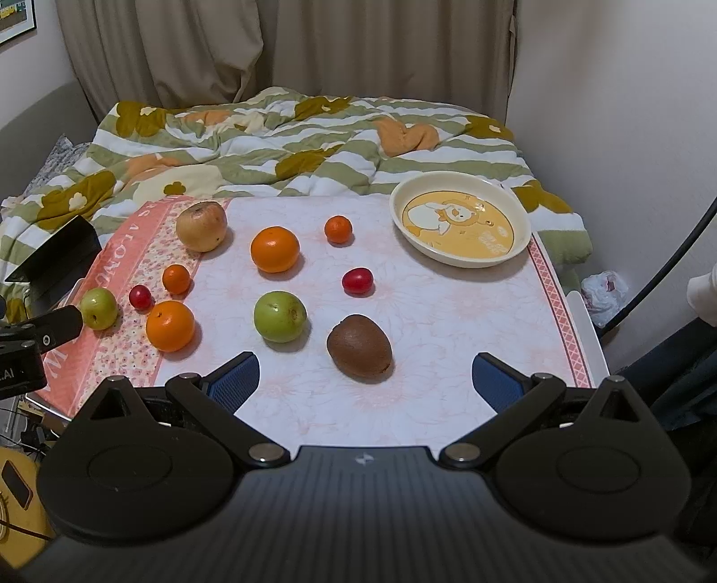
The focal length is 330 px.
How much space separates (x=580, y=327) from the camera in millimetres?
323

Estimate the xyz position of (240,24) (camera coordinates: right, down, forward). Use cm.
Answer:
(-51.3, -104.8, 103.7)

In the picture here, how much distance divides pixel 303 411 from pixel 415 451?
0.858ft

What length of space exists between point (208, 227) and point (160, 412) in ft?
1.204

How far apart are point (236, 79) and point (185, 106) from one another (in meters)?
0.287

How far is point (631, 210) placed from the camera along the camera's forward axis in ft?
2.153

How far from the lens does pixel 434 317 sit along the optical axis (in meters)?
0.365

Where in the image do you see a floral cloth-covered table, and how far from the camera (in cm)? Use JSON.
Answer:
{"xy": [448, 314], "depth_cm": 36.9}

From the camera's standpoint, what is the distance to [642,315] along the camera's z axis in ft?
2.045

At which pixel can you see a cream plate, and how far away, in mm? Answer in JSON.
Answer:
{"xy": [461, 219], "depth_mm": 472}

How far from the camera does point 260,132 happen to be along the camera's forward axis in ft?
3.652

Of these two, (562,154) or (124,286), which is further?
(562,154)

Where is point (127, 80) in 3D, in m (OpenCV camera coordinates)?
(-1.189, -0.981, 1.152)

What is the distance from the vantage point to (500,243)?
43.8 cm

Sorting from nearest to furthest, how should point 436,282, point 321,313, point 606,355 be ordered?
point 321,313 → point 436,282 → point 606,355

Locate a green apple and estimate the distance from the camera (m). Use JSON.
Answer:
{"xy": [280, 316], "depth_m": 0.313}

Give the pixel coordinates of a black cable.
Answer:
(672, 260)

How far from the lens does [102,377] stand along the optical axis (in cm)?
29.6

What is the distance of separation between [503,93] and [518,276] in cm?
128.5

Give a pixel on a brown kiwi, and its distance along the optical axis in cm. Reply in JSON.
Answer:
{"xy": [359, 347], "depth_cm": 30.1}

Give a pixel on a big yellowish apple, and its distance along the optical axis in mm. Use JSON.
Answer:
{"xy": [201, 225], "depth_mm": 394}

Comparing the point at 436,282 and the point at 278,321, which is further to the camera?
the point at 436,282

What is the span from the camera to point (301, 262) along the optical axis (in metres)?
0.422
